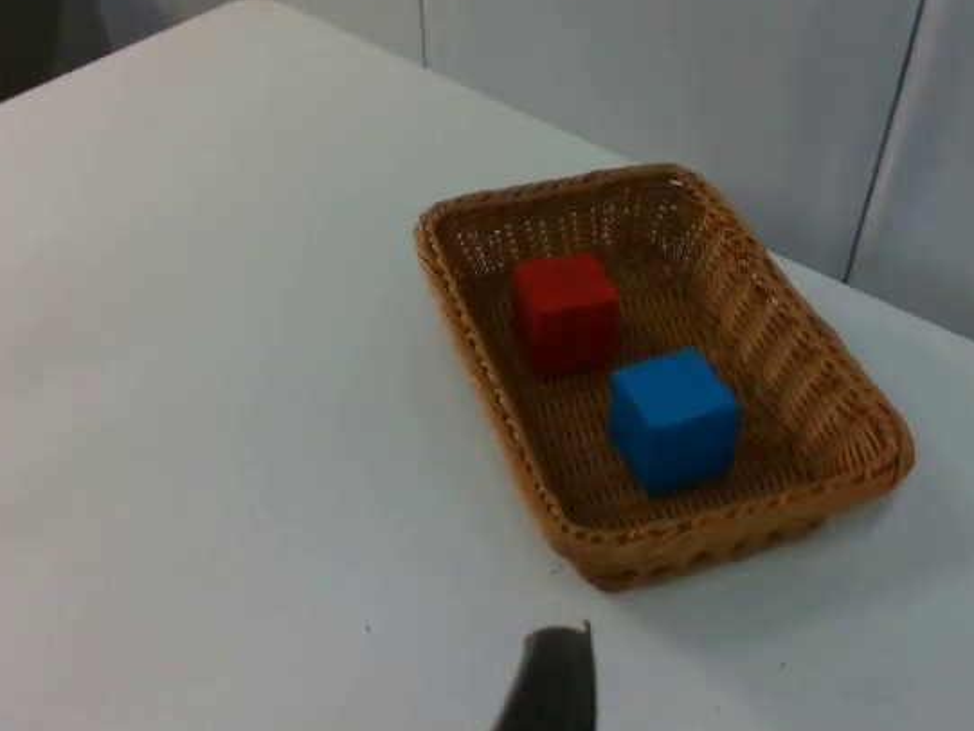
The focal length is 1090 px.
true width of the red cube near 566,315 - 6.3 cm
